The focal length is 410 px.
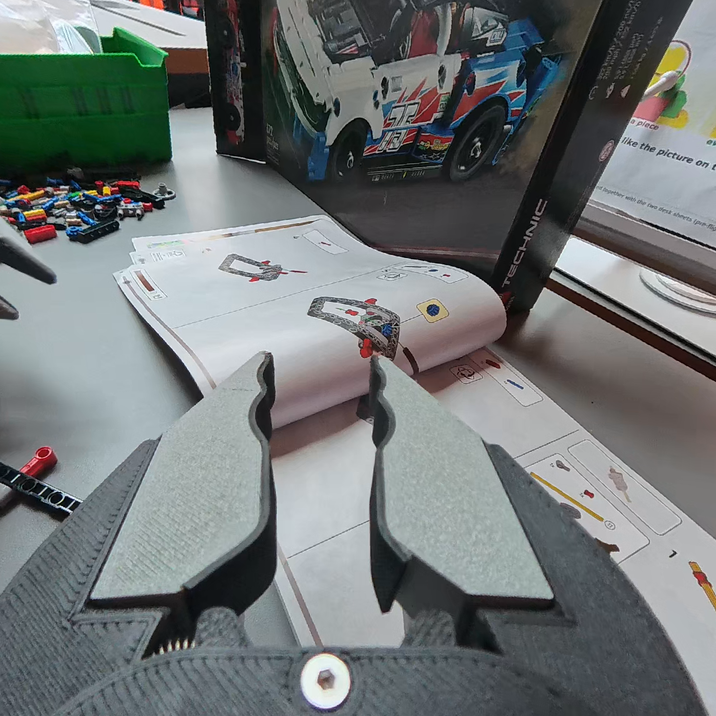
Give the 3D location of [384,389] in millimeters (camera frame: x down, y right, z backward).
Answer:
(10, 6, -114)

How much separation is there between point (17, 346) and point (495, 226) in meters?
0.311

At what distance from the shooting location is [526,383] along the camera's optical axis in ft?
0.900

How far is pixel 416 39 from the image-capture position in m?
0.307

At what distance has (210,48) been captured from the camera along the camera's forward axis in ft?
1.604

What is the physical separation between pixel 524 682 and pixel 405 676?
0.014 m

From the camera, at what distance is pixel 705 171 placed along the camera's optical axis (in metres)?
0.295

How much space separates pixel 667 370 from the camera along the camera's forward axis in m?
0.313

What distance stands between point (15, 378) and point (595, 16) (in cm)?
34.6

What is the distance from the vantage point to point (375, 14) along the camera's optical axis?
0.332 metres

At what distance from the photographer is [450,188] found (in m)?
0.309

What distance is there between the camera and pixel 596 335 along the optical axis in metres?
0.336

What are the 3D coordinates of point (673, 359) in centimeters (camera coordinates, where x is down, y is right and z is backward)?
(0.6, 22.6, -32.4)

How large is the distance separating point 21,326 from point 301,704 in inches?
12.18

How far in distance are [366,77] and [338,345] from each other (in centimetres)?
25.5

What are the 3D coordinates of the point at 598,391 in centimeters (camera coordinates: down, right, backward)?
(2.5, 15.4, -28.4)

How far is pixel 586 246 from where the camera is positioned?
453mm
